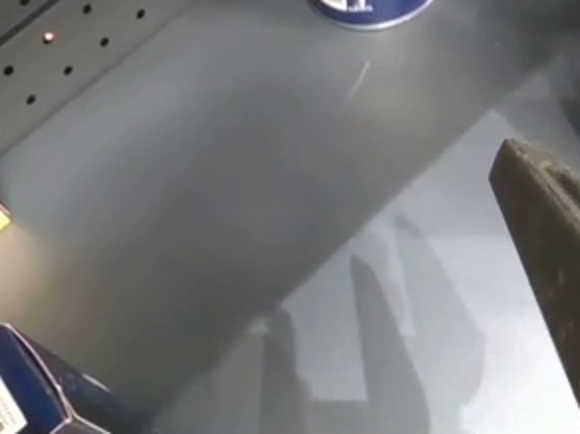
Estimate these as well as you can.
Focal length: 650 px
distance camera the spot at pixel [240, 333]
Round it.
Maybe 26 cm.
distance camera the spot at pixel [481, 251]
Round it.
Maybe 26 cm.
distance camera the spot at pixel [317, 335]
Round it.
Maybe 26 cm.
distance camera the spot at pixel [134, 267]
Round it.
Maybe 28 cm.
distance camera the spot at pixel [106, 229]
Round it.
Maybe 29 cm.
